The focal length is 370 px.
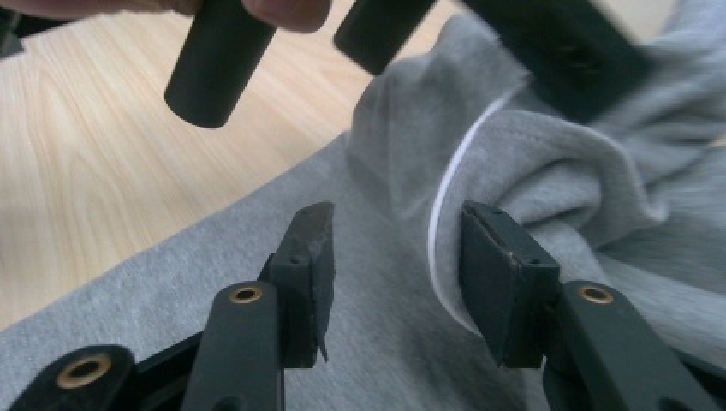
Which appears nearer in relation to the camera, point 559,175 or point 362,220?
point 559,175

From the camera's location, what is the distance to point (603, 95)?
94 mm

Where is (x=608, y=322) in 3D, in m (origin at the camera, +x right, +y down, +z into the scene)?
(0.039, 0.018, 0.058)

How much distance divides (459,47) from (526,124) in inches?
2.49

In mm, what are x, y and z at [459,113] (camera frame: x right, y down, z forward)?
(34, -32, 129)

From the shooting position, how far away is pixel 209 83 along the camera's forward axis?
12.8 centimetres

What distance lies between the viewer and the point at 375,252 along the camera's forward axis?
0.179 meters

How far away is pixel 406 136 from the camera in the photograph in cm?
13.1

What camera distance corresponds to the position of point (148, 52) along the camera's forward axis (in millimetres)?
335

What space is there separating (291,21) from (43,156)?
24.4 centimetres

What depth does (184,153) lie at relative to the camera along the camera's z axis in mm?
240

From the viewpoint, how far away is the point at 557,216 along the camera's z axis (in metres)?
0.105

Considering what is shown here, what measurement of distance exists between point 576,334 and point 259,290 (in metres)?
0.053

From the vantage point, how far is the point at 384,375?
5.63 inches

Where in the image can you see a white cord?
(435,213)

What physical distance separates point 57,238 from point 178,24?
0.258 metres

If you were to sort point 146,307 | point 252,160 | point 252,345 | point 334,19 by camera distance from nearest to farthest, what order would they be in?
point 252,345, point 146,307, point 252,160, point 334,19

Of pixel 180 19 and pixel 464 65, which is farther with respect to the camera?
pixel 180 19
